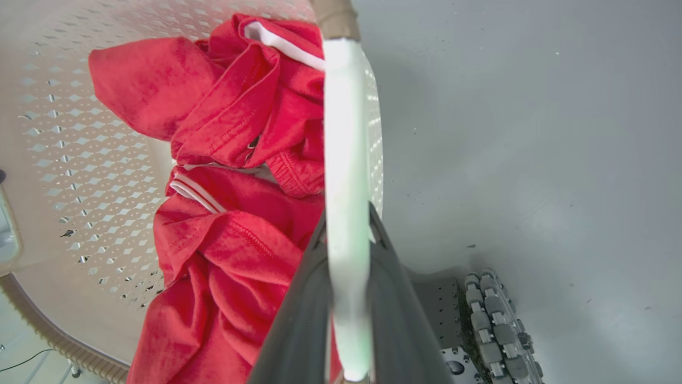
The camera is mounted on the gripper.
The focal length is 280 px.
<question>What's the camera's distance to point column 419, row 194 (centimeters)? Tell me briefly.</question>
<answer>Measured from the camera, point column 419, row 194 is 43.7 centimeters away.</answer>
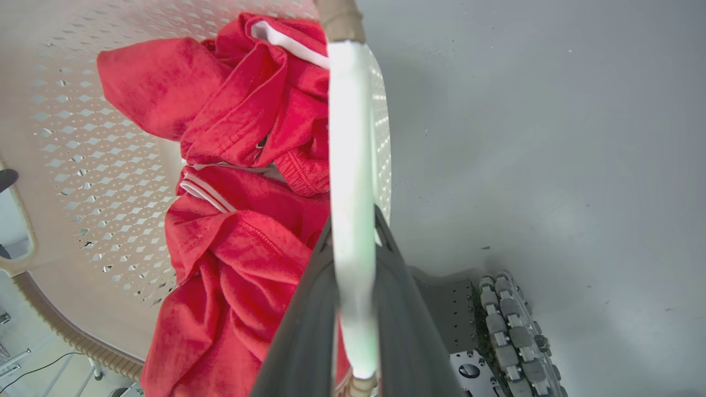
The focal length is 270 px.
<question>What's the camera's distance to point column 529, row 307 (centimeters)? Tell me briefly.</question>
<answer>Measured from the camera, point column 529, row 307 is 43.3 centimeters away.</answer>
